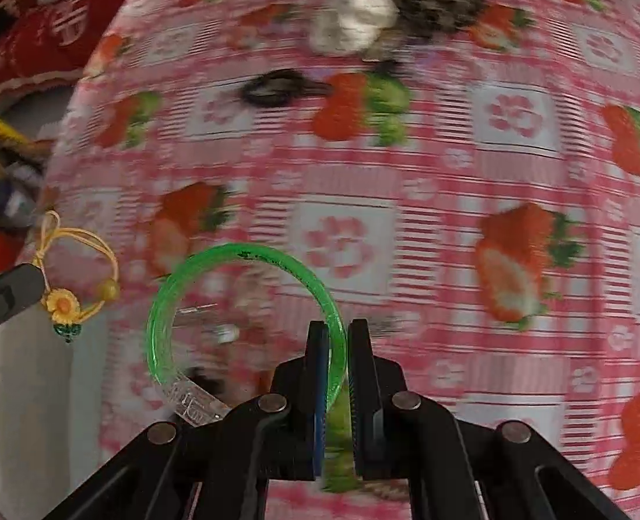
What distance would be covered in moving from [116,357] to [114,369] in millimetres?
11

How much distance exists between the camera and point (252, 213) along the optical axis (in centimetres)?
25.8

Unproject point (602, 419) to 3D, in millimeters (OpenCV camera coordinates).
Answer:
(182, 108, 162)

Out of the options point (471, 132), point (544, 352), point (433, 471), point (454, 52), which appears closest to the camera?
point (433, 471)

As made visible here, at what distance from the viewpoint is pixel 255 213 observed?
258mm

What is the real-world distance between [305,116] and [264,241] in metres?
0.11

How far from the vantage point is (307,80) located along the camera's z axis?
0.27 metres

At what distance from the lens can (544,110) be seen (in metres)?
0.23

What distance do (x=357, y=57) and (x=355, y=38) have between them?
0.067 feet

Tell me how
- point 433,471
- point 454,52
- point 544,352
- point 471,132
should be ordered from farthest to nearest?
point 454,52
point 471,132
point 544,352
point 433,471

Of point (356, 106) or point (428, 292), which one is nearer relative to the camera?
point (428, 292)

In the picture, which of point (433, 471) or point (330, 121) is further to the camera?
point (330, 121)

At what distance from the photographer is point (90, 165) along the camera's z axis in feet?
1.06

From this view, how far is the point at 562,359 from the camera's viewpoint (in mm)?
182

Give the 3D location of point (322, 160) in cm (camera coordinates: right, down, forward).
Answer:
(0.2, -7.4, 25.8)

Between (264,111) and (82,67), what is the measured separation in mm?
1315

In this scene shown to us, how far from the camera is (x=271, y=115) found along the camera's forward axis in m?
0.28

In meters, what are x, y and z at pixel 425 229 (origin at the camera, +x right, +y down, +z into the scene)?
(0.069, -0.019, 0.227)

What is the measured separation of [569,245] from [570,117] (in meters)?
0.11

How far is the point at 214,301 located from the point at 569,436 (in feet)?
0.85

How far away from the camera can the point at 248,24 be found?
0.33 m

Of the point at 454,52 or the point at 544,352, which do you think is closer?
the point at 544,352

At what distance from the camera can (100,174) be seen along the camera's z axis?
31.5 cm
